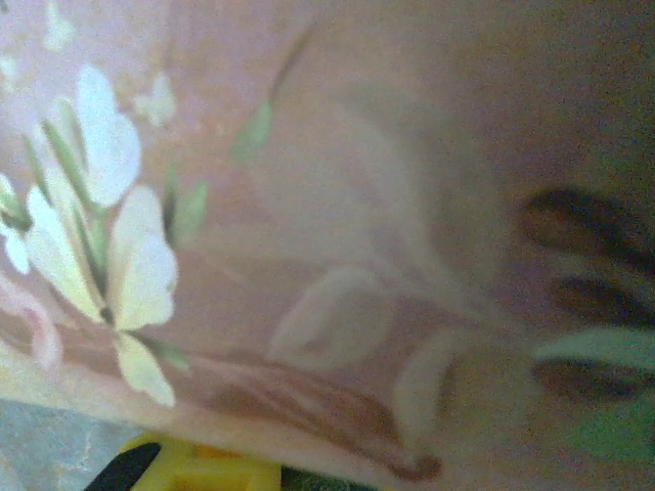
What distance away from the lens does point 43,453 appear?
364 millimetres
